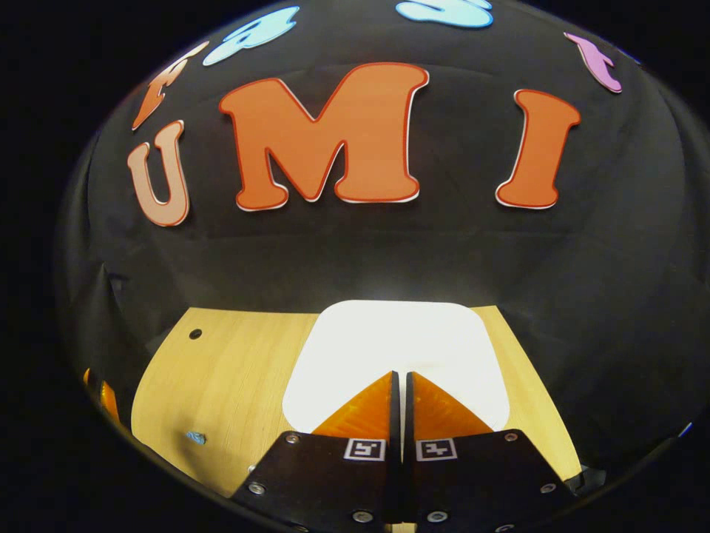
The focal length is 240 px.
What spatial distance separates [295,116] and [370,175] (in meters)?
0.190

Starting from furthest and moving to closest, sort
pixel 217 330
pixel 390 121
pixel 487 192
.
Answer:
pixel 217 330, pixel 487 192, pixel 390 121

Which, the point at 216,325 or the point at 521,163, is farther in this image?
the point at 216,325

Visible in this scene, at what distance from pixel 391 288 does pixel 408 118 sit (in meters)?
0.460

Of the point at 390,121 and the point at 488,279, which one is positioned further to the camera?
the point at 488,279

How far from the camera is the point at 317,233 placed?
51.5 centimetres

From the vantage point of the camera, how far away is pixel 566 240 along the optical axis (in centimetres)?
44.8

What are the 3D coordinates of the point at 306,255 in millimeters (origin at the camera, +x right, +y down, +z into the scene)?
(-117, -29, 563)

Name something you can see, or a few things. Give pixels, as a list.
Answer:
- flat lid (398, 348)

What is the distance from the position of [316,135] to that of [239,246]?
0.359 meters

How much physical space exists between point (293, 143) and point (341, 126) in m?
0.090

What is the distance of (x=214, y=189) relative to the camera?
1.468ft

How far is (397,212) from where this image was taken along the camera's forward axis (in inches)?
18.16

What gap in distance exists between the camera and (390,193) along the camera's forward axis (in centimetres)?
42.8

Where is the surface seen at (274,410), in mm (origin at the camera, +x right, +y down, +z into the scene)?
(-184, 325, 383)

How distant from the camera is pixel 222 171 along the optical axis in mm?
411

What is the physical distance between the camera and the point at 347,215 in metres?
0.475

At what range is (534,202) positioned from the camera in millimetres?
397
